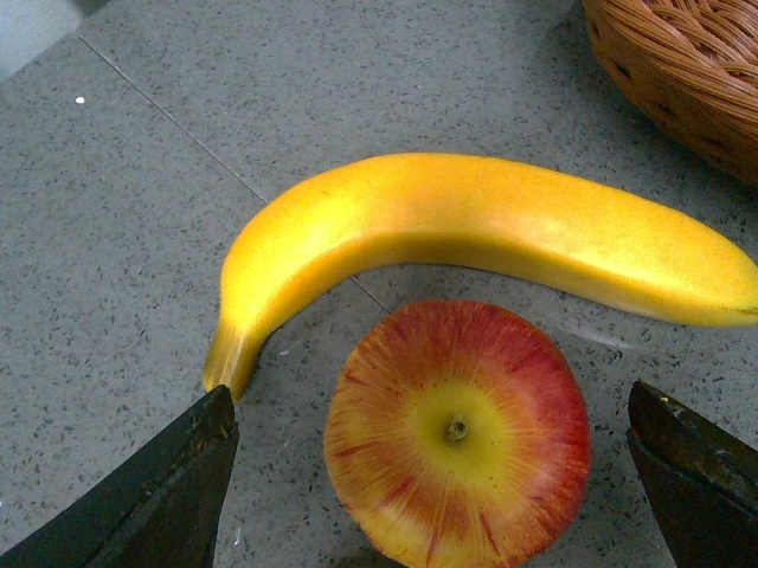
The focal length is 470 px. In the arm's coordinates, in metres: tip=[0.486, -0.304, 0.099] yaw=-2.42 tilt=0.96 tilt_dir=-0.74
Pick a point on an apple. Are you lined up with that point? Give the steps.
Apple: at (456, 432)
Where the gripper would land if it went straight down: (421, 398)
Offset right in the picture ≈ 0.008 m
Offset up in the picture ≈ -0.008 m
Picture right, in the arm's axes = (cos(yaw), sin(yaw)) = (cos(-2.42), sin(-2.42)) = (-0.751, -0.661)
Picture up, in the arm's axes = (-sin(yaw), cos(yaw)) = (0.661, -0.751)
Move = offset right × picture right + offset up × picture up = 0.008 × (-0.751, -0.661) + (-0.008) × (0.661, -0.751) = (-0.011, 0.001) m
Target = tip + move = (0.486, -0.304) + (-0.011, 0.001) = (0.475, -0.303) m
Length of the move = √((-0.011)² + 0.001²) = 0.011 m
Lined up (within 0.02 m)? 0.011 < 0.02, so yes
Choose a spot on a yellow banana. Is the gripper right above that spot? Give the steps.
Yellow banana: at (588, 239)
Where the gripper would land if it went straight down: (421, 398)
Offset right in the picture ≈ 0.053 m
Offset up in the picture ≈ 0.056 m
Picture right, in the arm's axes = (cos(yaw), sin(yaw)) = (cos(-2.42), sin(-2.42)) = (-0.751, -0.661)
Picture up, in the arm's axes = (-sin(yaw), cos(yaw)) = (0.661, -0.751)
Move = offset right × picture right + offset up × picture up = 0.053 × (-0.751, -0.661) + 0.056 × (0.661, -0.751) = (-0.003, -0.077) m
Target = tip + move = (0.486, -0.304) + (-0.003, -0.077) = (0.483, -0.381) m
Length of the move = √((-0.003)² + (-0.077)²) = 0.077 m
Lined up (within 0.02 m)? 0.077 ≥ 0.02, so no
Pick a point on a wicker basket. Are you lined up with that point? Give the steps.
Wicker basket: at (680, 58)
Where the gripper would land if it went straight down: (421, 398)
Offset right in the picture ≈ 0.079 m
Offset up in the picture ≈ 0.099 m
Picture right, in the arm's axes = (cos(yaw), sin(yaw)) = (cos(-2.42), sin(-2.42)) = (-0.751, -0.661)
Picture up, in the arm's axes = (-sin(yaw), cos(yaw)) = (0.661, -0.751)
Move = offset right × picture right + offset up × picture up = 0.079 × (-0.751, -0.661) + 0.099 × (0.661, -0.751) = (0.006, -0.127) m
Target = tip + move = (0.486, -0.304) + (0.006, -0.127) = (0.492, -0.431) m
Length of the move = √(0.006² + (-0.127)²) = 0.127 m
Lined up (within 0.02 m)? 0.127 ≥ 0.02, so no
